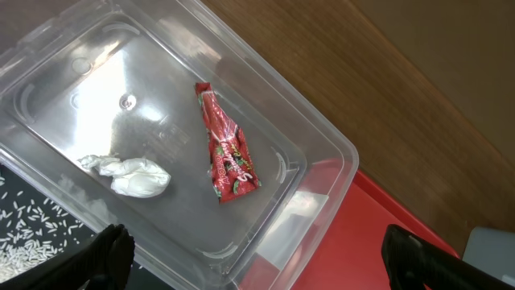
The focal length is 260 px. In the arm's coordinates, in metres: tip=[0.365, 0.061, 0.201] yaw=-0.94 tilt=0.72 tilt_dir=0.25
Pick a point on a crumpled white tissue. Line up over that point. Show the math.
Crumpled white tissue: pixel (132, 175)
Spot straight below the gripper: (197, 212)
Error right in the image ≈ -0.067 m
Error up in the image ≈ 0.035 m
Image right, in the arm's axes = (cos(yaw), sin(yaw)) = (cos(-0.94), sin(-0.94)) = (0.590, -0.808)
Image up, in the arm's axes = (-sin(yaw), cos(yaw)) = (0.808, 0.590)
Move = error right × image right + error up × image up = -0.067 × (0.590, -0.808) + 0.035 × (0.808, 0.590) = (-0.011, 0.075) m
Target = tip + move = (0.365, 0.061) + (-0.011, 0.075) = (0.354, 0.136) m
Length of the move = √((-0.011)² + 0.075²) = 0.076 m
Already lined up (within 0.02 m)? 0.076 ≥ 0.02, so no
